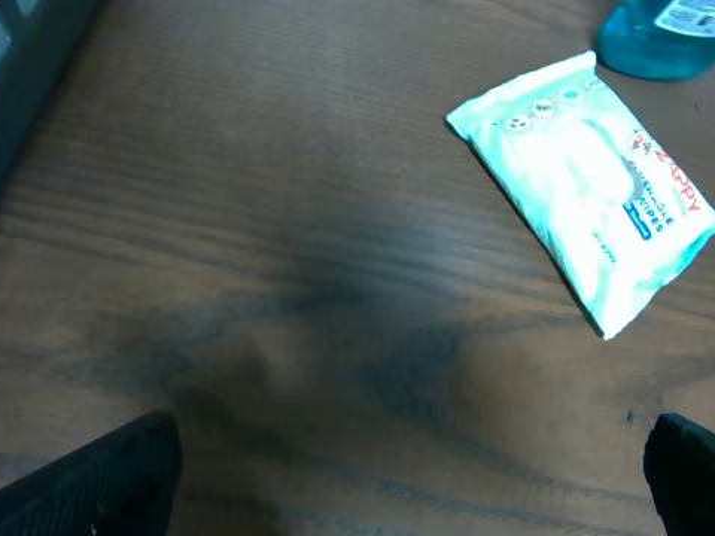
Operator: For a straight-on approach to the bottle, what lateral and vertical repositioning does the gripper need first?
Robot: right: 14.3 centimeters, up: 7.0 centimeters
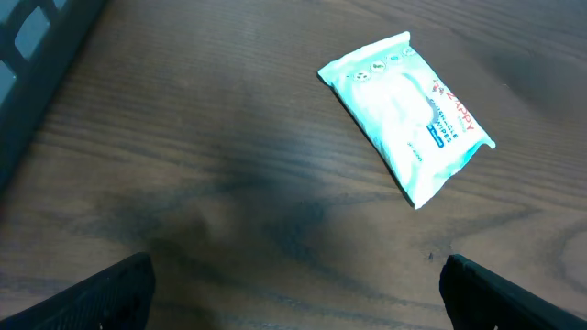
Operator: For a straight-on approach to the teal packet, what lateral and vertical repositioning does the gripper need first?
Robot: right: 8.8 centimeters, up: 0.4 centimeters
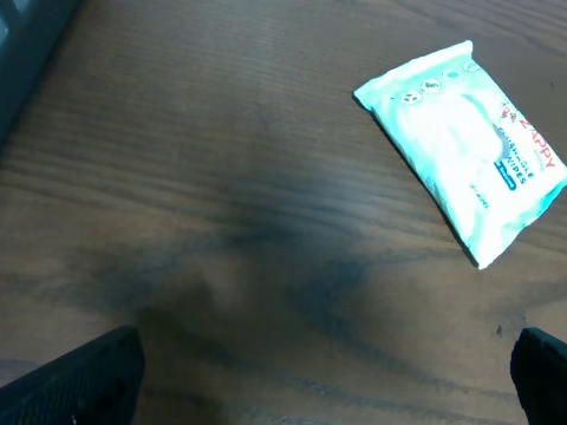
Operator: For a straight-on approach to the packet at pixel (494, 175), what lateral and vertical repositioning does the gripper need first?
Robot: right: 9.0 centimeters, up: 0.1 centimeters
